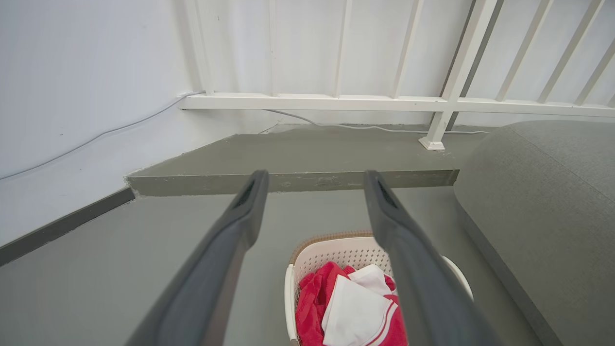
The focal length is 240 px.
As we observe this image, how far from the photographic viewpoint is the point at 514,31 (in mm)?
817

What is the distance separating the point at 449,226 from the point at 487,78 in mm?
688

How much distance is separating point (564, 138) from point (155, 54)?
0.933 meters

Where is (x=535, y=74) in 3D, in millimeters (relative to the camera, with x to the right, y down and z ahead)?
(873, -375, 845)

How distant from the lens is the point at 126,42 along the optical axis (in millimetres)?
520

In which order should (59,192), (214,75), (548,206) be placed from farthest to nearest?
(214,75), (59,192), (548,206)

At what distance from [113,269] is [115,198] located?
22.8 cm

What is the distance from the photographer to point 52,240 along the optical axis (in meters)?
0.575

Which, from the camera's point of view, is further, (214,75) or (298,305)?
(214,75)

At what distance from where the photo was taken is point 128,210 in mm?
670

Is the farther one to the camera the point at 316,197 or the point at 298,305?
the point at 316,197

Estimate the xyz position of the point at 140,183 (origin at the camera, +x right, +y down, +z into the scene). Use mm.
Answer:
(-495, 32, 688)

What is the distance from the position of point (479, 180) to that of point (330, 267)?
1.319ft

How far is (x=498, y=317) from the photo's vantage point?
1.583 ft

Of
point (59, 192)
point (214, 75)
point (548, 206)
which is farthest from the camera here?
point (214, 75)

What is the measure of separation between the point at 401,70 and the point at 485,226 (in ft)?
1.586

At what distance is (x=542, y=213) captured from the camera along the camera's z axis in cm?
40.3

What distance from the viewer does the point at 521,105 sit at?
0.803 metres

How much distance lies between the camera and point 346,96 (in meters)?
0.750

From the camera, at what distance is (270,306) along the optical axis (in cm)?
49.5

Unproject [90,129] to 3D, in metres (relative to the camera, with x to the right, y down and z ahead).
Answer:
(-0.526, -0.106, 0.545)

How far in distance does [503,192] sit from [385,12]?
0.718 meters

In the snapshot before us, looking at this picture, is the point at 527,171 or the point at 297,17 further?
the point at 297,17
